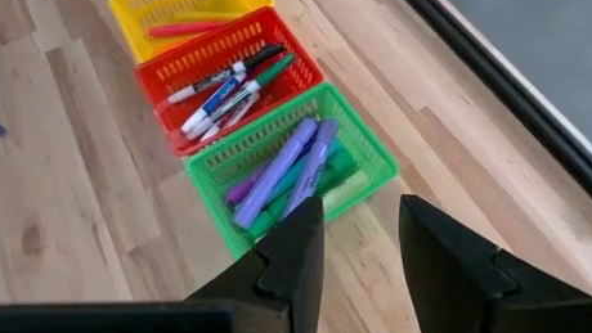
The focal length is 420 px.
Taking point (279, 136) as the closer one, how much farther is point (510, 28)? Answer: 1.101 m
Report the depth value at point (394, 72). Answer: 0.452 m
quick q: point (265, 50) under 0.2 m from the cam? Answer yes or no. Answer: No
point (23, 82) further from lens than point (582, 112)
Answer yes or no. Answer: No
